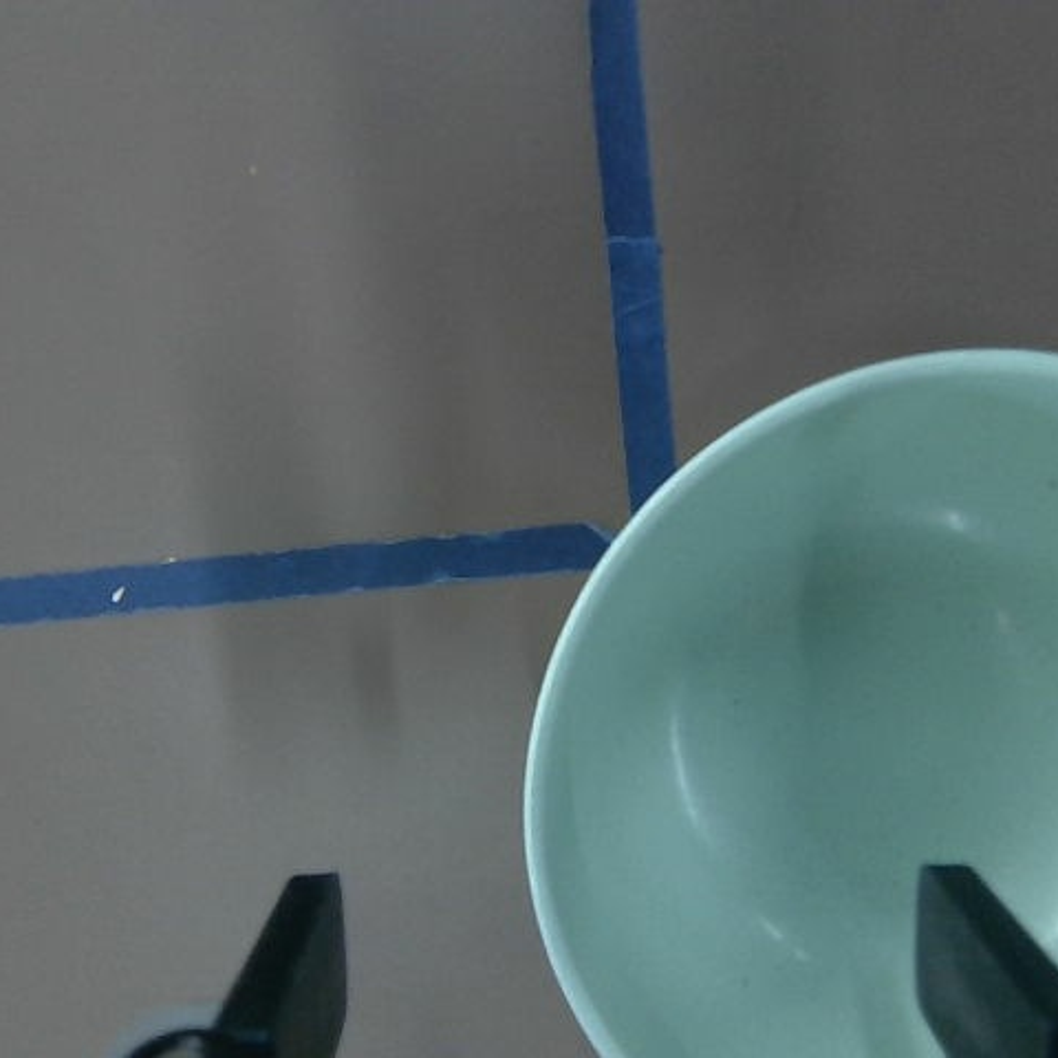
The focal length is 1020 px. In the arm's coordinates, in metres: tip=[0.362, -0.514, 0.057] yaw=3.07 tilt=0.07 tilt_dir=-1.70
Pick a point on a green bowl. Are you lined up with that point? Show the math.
Green bowl: at (924, 618)
Spot straight below the gripper: (619, 865)
Offset right in the image ≈ 0.059 m
Offset up in the image ≈ 0.038 m
Image right, in the arm's axes = (cos(yaw), sin(yaw)) = (cos(3.07), sin(3.07)) = (-0.997, 0.072)
Image up, in the arm's axes = (-sin(yaw), cos(yaw)) = (-0.072, -0.997)
Move = offset right · image right + offset up · image up = 0.059 · (-0.997, 0.072) + 0.038 · (-0.072, -0.997) = (-0.062, -0.034) m
Target = tip + move = (0.362, -0.514) + (-0.062, -0.034) = (0.300, -0.548) m
Length of the move = √((-0.062)² + (-0.034)²) = 0.071 m
Lined up (within 0.02 m)? 0.071 ≥ 0.02, so no
